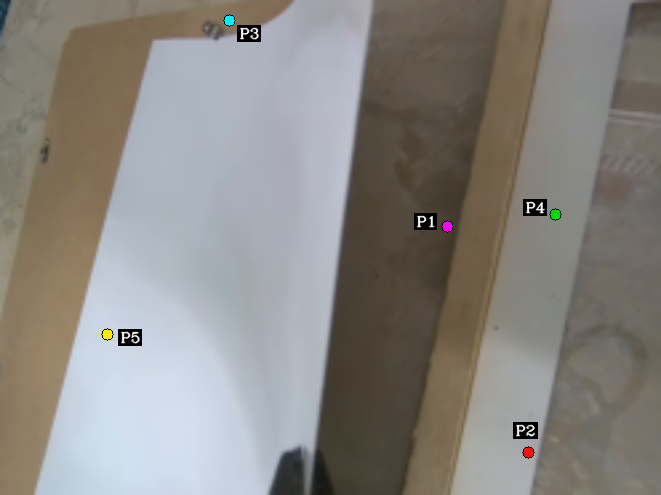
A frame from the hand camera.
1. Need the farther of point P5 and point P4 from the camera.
point P5
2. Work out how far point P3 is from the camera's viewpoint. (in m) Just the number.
0.255
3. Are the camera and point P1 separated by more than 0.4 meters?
no
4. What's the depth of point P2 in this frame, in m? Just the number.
0.151
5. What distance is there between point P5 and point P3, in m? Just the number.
0.218
